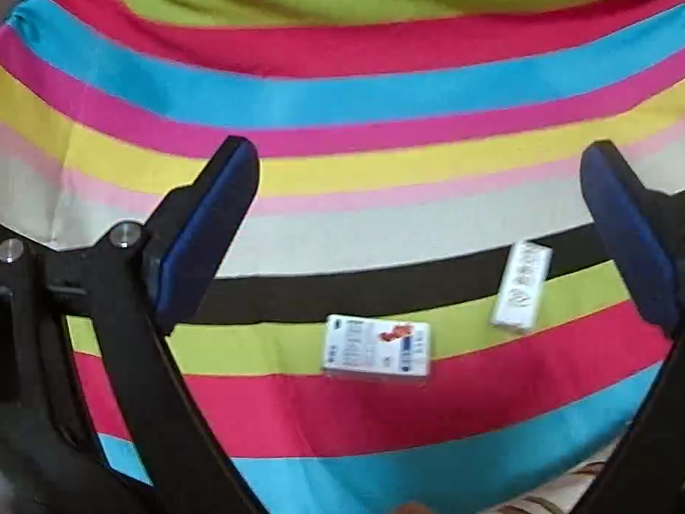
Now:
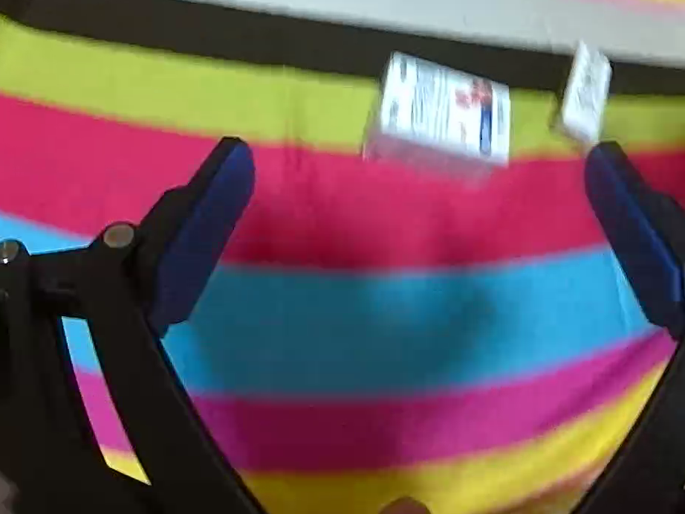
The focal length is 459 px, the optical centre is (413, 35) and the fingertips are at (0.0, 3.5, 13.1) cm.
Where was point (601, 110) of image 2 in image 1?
[539, 302]
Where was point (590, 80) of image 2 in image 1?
[525, 271]
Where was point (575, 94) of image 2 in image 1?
[507, 294]
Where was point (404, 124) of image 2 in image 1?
[340, 364]
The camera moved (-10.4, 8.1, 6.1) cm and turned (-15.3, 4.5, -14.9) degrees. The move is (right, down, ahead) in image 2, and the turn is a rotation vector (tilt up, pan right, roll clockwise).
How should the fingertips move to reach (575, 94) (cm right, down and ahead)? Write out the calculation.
Same point in image 1: (507, 294)
Lens distortion: significant, but it mostly cancels in the depth
Without the rotation = (507, 294) rotated by (15.3, -4.5, 14.9) degrees = (415, 159)
Disparity in x = 415 - 575 = -160 px
Pixels from centre = 415 - 413 = 2 px
Depth = (focal length * move right - pixels from centre * move ahead) / disparity = (459 * (-10.4) - 2 * 6.1) / (-160) = (-4773.6 - 12.2) / (-160) = -4785.8 / (-160) = 29.9 cm
Right of the camera ~ 11.1 cm
Down from the camera ~ 4.1 cm
From the fingertips = (right, down, depth) - fingertips = (11.1, 4.1, 29.9) - (0.0, 3.5, 13.1) = (11.1, 0.6, 16.8) cm
Is that point where the fingertips would close? no
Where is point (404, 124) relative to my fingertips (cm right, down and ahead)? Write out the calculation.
Same point in image 1: (340, 364)
Lens distortion: too large to triangulate
Estimated depth ~ 20.4 cm
Right of the camera = (x - centre x) * depth / focal length = (404 - 413) * 20.4 / 459 = -0.4 cm
Down from the camera = (y - centre y) * depth / focal length = (124 - 35) * 20.4 / 459 = 4.0 cm
From the fingertips = (right, down, depth) - fingertips = (-0.4, 4.0, 20.4) - (0.0, 3.5, 13.1) = (-0.4, 0.5, 7.3) cm
Is that point where the fingertips would close? no
